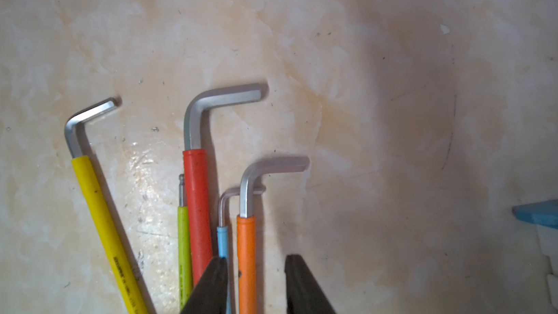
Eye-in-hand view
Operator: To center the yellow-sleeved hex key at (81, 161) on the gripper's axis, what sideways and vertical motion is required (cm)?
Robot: 10.9 centimeters to the left, then 1.4 centimeters up
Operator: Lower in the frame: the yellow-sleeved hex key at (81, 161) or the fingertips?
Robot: the fingertips
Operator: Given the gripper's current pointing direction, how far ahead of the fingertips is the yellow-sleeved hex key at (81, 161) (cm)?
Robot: 6.1 centimeters
